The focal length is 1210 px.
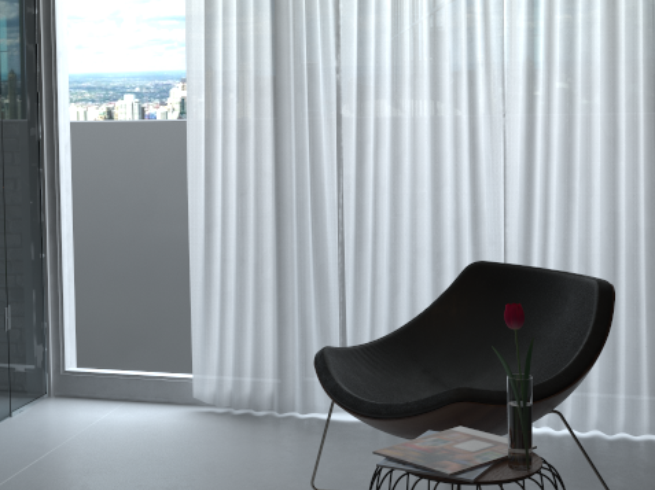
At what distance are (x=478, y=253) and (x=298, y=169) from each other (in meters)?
0.74

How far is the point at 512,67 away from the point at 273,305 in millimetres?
1290

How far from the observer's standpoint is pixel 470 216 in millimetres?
4551

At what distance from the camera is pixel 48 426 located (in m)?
4.62

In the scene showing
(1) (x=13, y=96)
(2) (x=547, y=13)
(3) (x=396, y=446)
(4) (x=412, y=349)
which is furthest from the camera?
(1) (x=13, y=96)

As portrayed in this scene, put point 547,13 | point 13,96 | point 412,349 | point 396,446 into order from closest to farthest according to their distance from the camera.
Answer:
point 396,446 < point 412,349 < point 547,13 < point 13,96

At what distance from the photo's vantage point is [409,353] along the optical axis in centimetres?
400

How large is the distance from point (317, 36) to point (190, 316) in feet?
4.15

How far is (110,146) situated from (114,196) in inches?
8.4

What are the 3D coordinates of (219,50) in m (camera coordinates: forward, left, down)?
(4.71, 0.42, -0.77)

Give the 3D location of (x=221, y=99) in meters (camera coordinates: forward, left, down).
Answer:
(4.74, 0.42, -0.57)

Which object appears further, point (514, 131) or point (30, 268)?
point (30, 268)

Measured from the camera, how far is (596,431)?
15.1ft

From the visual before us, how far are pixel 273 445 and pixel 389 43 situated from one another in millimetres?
1547

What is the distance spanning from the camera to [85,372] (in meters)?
5.06

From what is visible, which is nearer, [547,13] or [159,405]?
[547,13]

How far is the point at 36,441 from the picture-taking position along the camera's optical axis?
4421 millimetres

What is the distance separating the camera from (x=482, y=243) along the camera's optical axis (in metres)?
4.56

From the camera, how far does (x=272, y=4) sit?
15.0 feet

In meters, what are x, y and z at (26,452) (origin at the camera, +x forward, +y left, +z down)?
(4.28, 1.07, 0.74)

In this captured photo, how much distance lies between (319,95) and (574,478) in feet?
5.43

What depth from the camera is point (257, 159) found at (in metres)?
4.69

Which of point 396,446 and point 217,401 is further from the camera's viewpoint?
point 217,401
